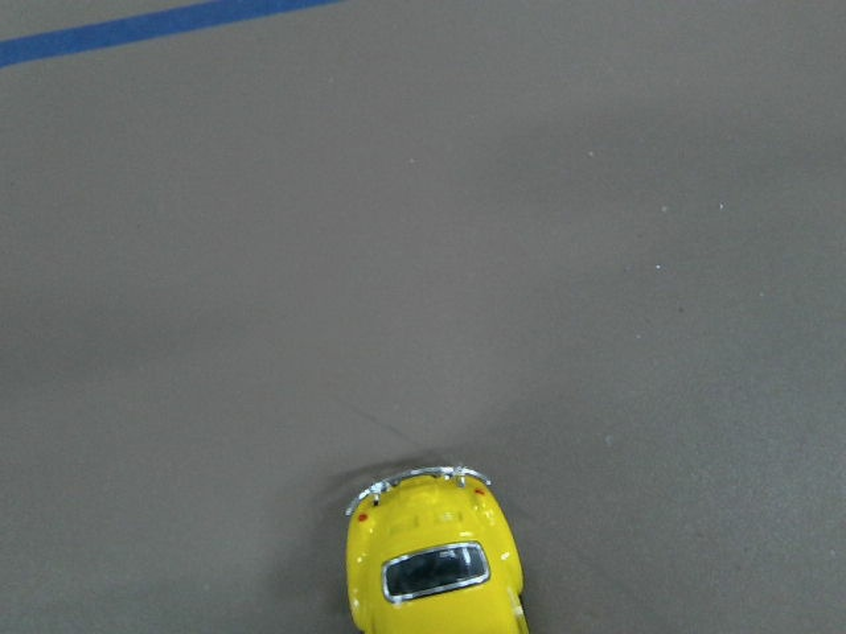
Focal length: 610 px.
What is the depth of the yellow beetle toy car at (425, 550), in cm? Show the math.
Actual span ≈ 4.6 cm
Opposite edges: (346, 550), (516, 550)
Span in the image = 516 - 346 = 170 px
Distance from the camera = focal length · actual span / span in the image = 610 · 4.6 / 170 = 16.5 cm
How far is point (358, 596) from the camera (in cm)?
15.9
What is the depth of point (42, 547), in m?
0.180
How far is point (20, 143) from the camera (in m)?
0.206
